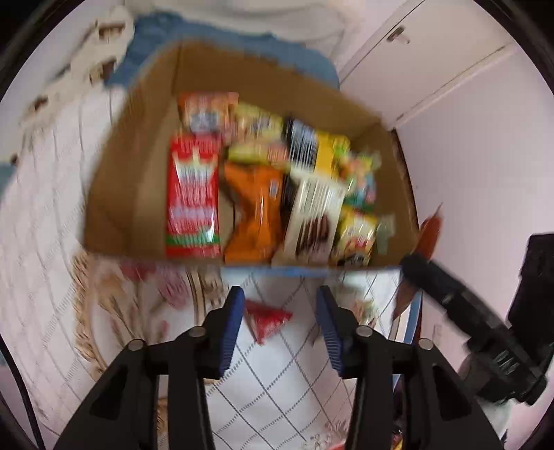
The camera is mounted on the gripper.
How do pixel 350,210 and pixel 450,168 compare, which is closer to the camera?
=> Pixel 350,210.
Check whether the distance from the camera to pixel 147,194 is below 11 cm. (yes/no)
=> No.
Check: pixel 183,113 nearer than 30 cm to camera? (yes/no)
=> Yes.
